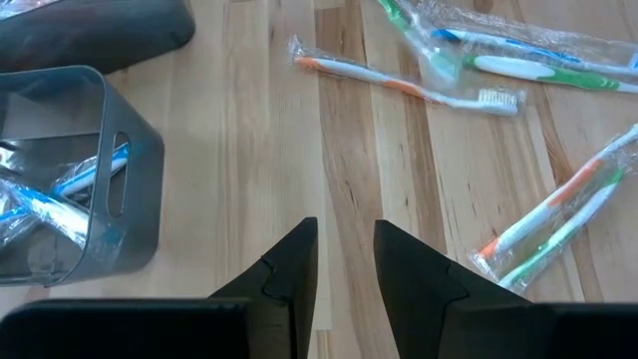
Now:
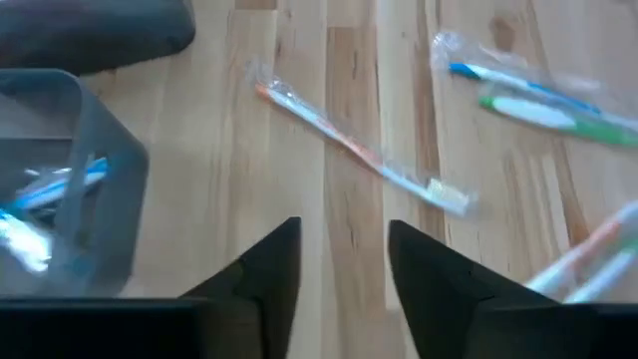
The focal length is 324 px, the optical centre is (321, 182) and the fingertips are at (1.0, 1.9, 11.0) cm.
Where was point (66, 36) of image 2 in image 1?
[83, 40]
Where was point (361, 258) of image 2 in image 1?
[361, 214]
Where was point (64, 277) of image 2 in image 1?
[100, 248]
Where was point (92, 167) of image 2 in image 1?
[116, 154]
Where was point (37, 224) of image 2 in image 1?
[74, 206]
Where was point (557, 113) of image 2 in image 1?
[535, 64]
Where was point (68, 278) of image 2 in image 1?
[103, 249]
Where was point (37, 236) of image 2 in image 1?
[75, 216]
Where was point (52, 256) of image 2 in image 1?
[89, 232]
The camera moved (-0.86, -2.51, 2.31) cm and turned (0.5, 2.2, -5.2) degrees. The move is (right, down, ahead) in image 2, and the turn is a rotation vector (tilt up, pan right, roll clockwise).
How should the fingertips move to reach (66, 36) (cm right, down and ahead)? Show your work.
In image 1: (83, 40)
Lens distortion: small
Without the rotation = (83, 40) rotated by (-0.5, -2.2, 5.2) degrees = (79, 17)
Parallax in y = 17 − 36 = -19 px
Pixels from centre = 17 − 182 = -165 px
Depth = (focal length × move down − pixels from centre × move ahead) ÷ parallax = (324 × (-2.51) − (-165) × 2.31) ÷ (-19) = (-813.24 − (-381.15)) ÷ (-19) = -432.09 ÷ (-19) = 22.7 cm
Right of the camera ≈ -18.1 cm
Down from the camera ≈ -10.4 cm
From the fingertips = (right, down, depth) − fingertips = (-18.1, -10.4, 22.7) − (1.0, 1.9, 11.0) = (-19.1, -12.3, 11.7) cm
Would closing now pinch that exact spot? no
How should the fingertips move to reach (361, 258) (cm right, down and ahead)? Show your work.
In image 1: (361, 214)
Lens distortion: small
Without the rotation = (361, 214) rotated by (-0.5, -2.2, 5.2) degrees = (345, 220)
Parallax in y = 220 − 258 = -38 px
Pixels from centre = 220 − 182 = 38 px
Depth = (focal length × move down − pixels from centre × move ahead) ÷ parallax = (324 × (-2.51) − 38 × 2.31) ÷ (-38) = (-813.24 − 87.78) ÷ (-38) = -901.02 ÷ (-38) = 23.7 cm
Right of the camera = (x − centre x) × depth ÷ focal length = (361 − 321) × 23.7 ÷ 324 = 2.9 cm
Down from the camera = (y − centre y) × depth ÷ focal length = (258 − 182) × 23.7 ÷ 324 = 5.6 cm
From the fingertips = (right, down, depth) − fingertips = (2.9, 5.6, 23.7) − (1.0, 1.9, 11.0) = (1.9, 3.7, 12.7) cm
Would closing now pinch that exact spot? no
